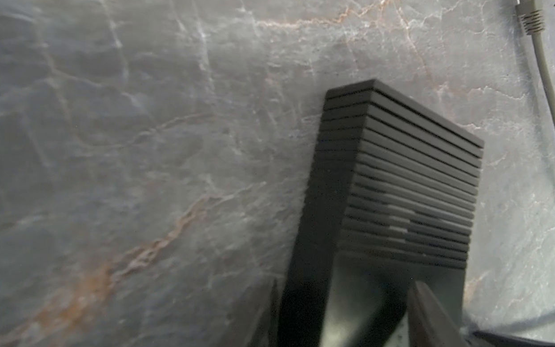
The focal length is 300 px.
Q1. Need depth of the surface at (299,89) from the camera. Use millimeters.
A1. 108 mm.

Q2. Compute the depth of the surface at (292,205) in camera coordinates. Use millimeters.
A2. 109 mm.

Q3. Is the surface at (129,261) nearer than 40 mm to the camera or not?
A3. No.

